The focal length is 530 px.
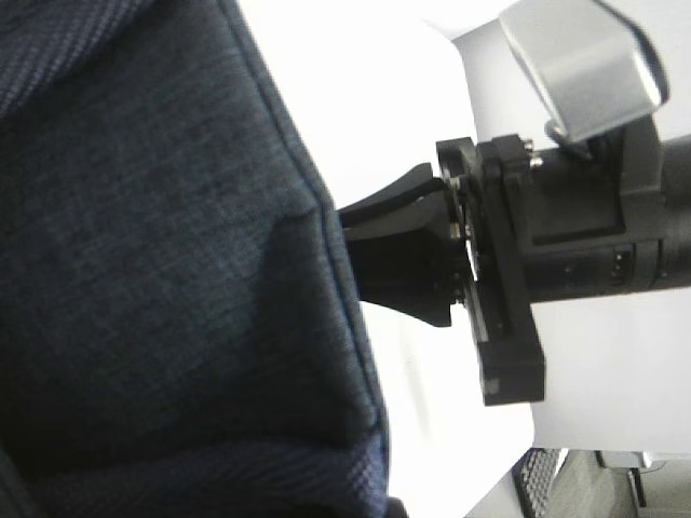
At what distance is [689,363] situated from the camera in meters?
0.692

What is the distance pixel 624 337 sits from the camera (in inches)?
28.79

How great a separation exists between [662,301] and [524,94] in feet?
1.116

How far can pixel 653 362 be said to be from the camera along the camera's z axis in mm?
715

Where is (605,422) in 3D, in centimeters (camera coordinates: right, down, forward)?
(36.4, 25.3, 75.0)

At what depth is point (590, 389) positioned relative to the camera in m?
0.757

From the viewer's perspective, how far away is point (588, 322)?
2.474 feet

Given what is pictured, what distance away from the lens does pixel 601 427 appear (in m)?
0.752

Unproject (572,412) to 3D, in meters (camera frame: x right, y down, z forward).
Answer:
(0.327, 0.246, 0.770)

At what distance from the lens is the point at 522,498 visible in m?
0.952

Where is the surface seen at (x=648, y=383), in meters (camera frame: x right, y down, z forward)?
(0.407, 0.191, 0.720)

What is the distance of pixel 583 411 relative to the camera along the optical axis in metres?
0.763

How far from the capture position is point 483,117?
0.819 metres
